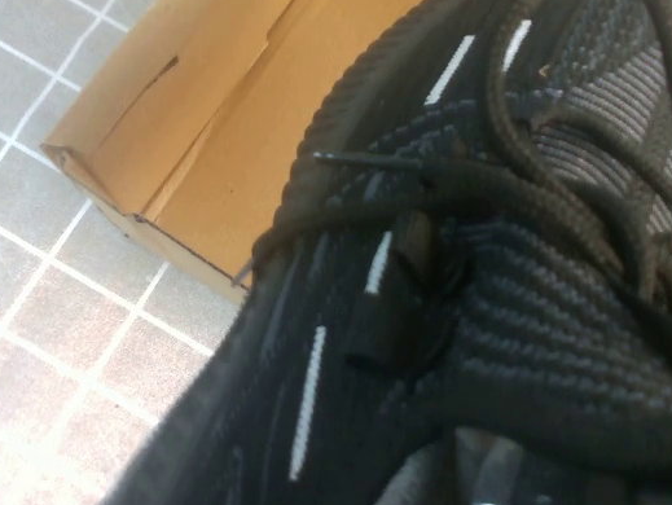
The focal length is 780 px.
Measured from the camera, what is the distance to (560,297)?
93 millimetres

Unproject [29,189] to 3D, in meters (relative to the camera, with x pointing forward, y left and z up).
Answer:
(0.382, 0.149, 0.030)

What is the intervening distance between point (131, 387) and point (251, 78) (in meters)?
0.16

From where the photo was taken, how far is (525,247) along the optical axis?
0.10m

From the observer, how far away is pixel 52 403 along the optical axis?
0.36m

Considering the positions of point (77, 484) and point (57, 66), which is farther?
point (57, 66)

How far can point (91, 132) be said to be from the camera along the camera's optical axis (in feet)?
0.86

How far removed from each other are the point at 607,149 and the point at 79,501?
0.31m

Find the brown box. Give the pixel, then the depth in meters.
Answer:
(237, 99), 0.381 meters

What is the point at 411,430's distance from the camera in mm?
97

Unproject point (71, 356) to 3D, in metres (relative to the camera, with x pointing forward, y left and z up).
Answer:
(0.368, 0.124, -0.049)

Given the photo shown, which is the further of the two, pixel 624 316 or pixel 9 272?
pixel 9 272

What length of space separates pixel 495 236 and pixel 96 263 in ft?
1.01

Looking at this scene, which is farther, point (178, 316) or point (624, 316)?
point (178, 316)

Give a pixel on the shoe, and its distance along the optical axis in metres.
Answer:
[549, 228], 0.100 metres

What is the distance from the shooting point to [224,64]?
34.2 cm

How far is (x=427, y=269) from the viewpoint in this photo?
0.10 metres

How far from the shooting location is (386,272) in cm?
10.4

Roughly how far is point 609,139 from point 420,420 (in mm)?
54
